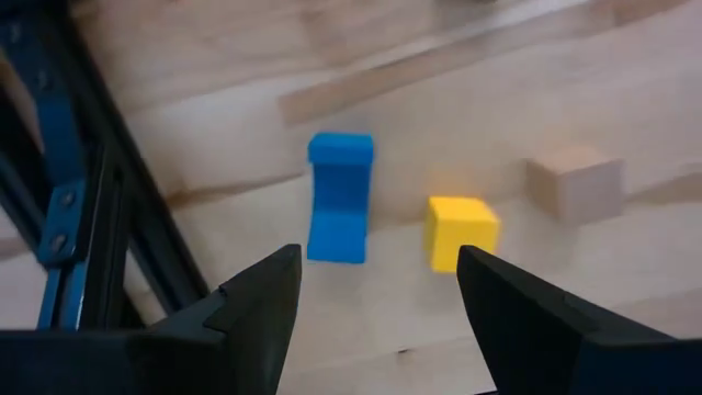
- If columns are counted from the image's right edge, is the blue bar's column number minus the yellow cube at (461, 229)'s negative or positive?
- positive
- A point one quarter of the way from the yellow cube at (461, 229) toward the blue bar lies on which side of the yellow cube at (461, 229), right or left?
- left
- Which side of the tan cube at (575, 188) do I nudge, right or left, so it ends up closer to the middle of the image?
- right
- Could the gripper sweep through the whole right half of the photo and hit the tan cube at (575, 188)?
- yes
